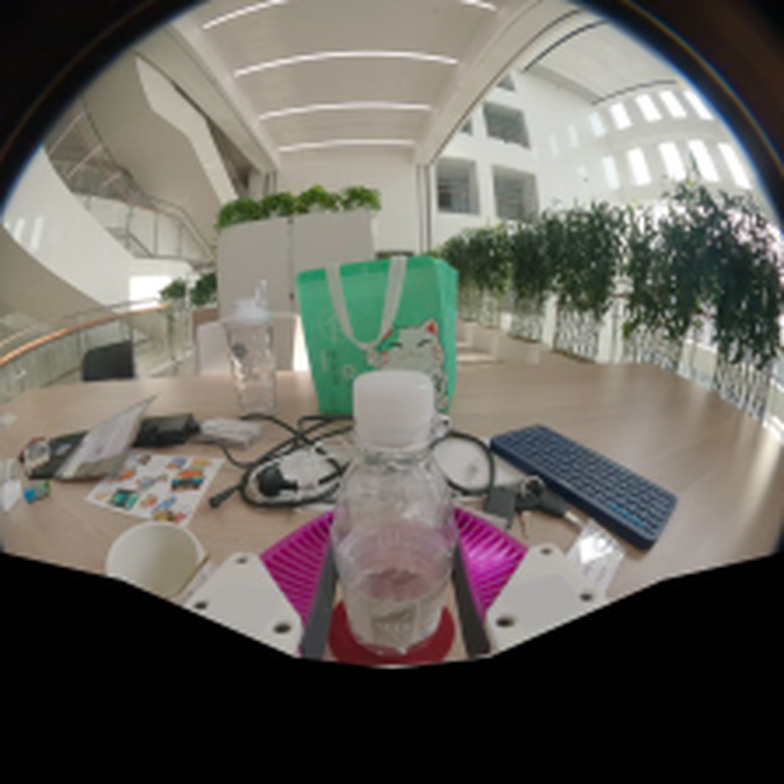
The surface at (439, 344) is 12.5cm above the tabletop.
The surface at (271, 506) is 0.0cm above the tabletop.
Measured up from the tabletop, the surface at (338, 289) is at 21.0cm.
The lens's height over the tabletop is 21.0cm.
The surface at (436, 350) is 11.6cm above the tabletop.
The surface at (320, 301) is 19.1cm above the tabletop.
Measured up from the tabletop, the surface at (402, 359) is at 10.1cm.
